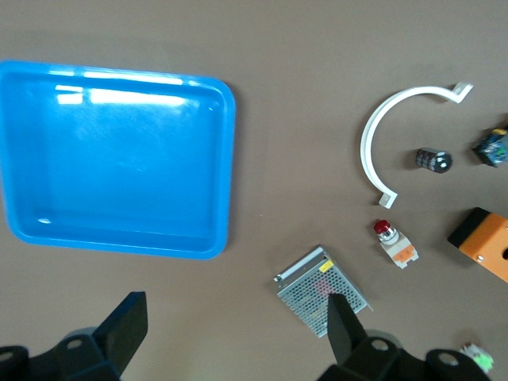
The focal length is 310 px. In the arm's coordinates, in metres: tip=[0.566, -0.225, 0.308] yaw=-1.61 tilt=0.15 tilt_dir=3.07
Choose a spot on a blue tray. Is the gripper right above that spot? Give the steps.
Blue tray: at (117, 156)
Where the gripper would land: (250, 185)
Gap right in the image ≈ -0.199 m
Gap up in the image ≈ 0.048 m
Image right, in the arm's axes = (cos(yaw), sin(yaw)) = (cos(-1.61), sin(-1.61)) = (-0.039, -0.999)
Image up, in the arm's axes = (-sin(yaw), cos(yaw)) = (0.999, -0.039)
Move = gap right * image right + gap up * image up = -0.199 * (-0.039, -0.999) + 0.048 * (0.999, -0.039) = (0.056, 0.197) m
Goal = tip + move = (0.566, -0.225) + (0.056, 0.197) = (0.622, -0.028) m
Length of the move = sqrt(0.056^2 + 0.197^2) = 0.205 m
Lined up (within 0.02 m)? 0.205 >= 0.02, so no
